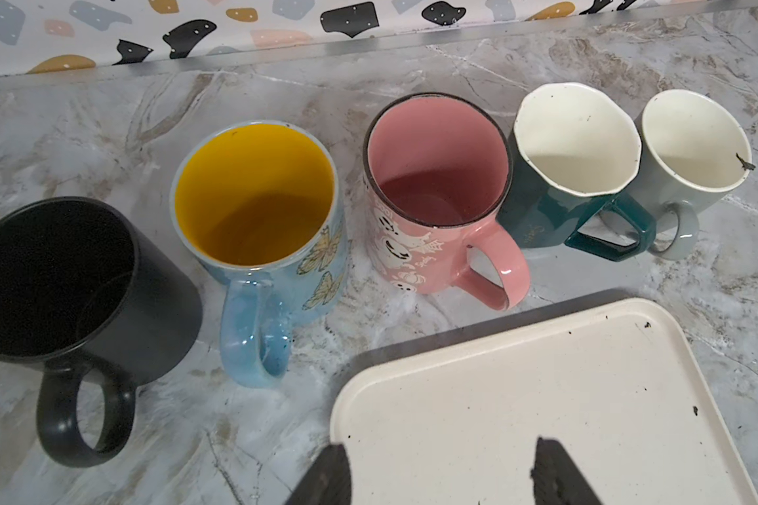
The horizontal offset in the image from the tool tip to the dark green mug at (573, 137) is 97 mm right.
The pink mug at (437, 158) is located 235 mm from the end effector's fingertips.
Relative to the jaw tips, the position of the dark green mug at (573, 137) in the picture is higher.
